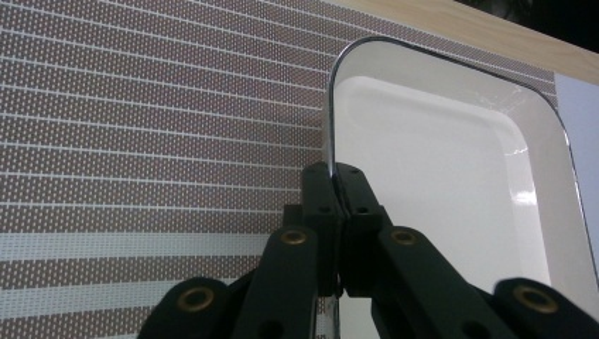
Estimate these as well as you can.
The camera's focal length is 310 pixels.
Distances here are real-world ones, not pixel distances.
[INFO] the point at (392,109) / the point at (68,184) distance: 7.0 in.
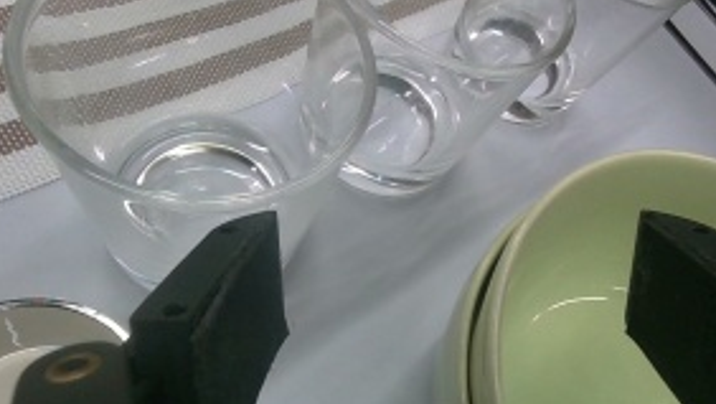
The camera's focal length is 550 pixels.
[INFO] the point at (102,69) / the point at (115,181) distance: 2.3 in.
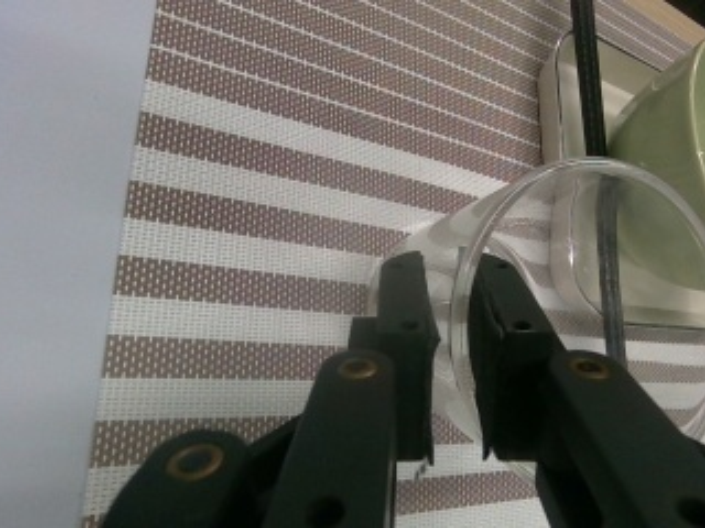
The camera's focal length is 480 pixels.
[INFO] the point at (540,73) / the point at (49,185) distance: 8.7 in.
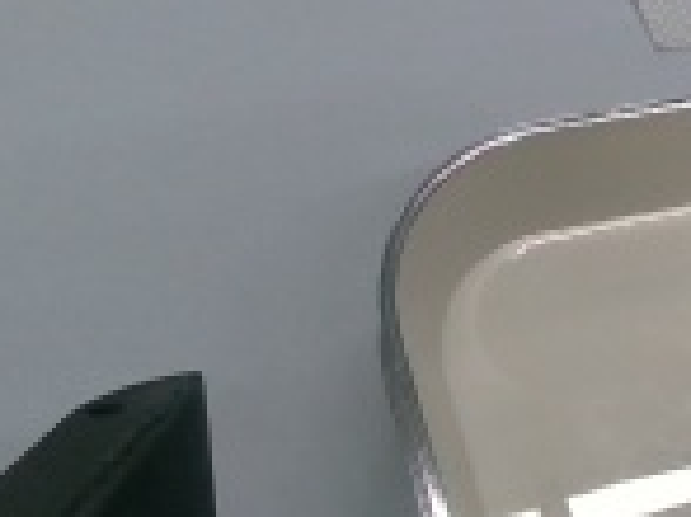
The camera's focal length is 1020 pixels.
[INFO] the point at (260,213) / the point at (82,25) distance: 2.2 in.
